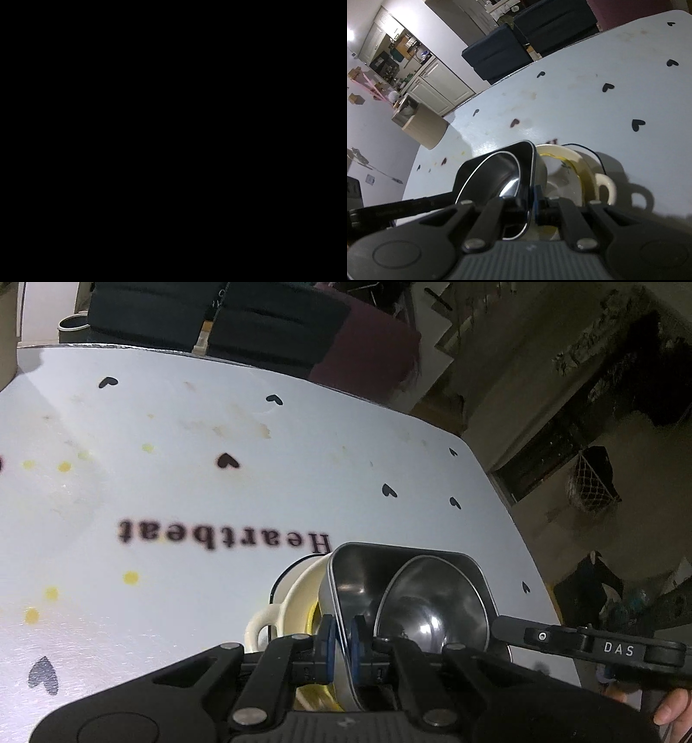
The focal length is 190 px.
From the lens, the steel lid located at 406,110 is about 61.3cm away.
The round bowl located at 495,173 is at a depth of 21.5cm.
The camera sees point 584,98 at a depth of 37.6cm.
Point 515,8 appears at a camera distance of 169.0cm.
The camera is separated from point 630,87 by 31.5cm.
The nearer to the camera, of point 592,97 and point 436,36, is point 592,97.
